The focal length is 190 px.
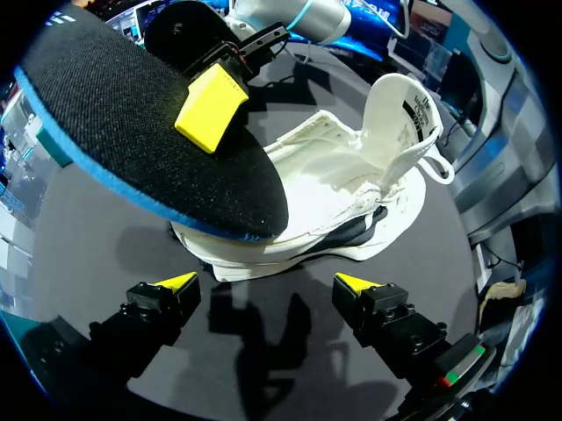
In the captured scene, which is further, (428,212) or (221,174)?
(428,212)

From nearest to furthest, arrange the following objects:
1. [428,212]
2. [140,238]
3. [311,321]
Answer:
[311,321], [140,238], [428,212]

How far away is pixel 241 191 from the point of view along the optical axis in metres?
0.081

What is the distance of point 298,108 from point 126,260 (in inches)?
14.60

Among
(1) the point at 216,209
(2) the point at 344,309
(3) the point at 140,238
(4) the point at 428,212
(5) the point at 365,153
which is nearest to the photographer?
(1) the point at 216,209

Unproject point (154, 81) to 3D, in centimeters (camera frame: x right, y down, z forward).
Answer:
(-5.1, -5.5, 5.2)

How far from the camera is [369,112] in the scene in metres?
0.108

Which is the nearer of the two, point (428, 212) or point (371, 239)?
point (371, 239)

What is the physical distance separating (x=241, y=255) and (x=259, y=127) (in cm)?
23.0

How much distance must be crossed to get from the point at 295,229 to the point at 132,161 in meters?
0.093

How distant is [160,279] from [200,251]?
109 millimetres

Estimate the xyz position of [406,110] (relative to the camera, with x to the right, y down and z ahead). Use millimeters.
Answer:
(83, -63, 84)

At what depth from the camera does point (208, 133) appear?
0.068m

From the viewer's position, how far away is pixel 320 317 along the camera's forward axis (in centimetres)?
16.5

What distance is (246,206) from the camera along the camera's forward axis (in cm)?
8.0

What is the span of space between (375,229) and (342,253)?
1.80 inches

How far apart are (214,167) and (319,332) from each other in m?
0.181

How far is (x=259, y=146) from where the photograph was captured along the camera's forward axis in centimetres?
11.8

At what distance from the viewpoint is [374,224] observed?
15.1 cm

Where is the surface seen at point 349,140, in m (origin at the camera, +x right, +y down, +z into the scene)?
(0.059, -0.056, 0.134)

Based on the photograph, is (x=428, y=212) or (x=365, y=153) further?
(x=428, y=212)

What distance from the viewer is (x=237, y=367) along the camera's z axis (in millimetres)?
134

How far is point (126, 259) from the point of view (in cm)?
17.1
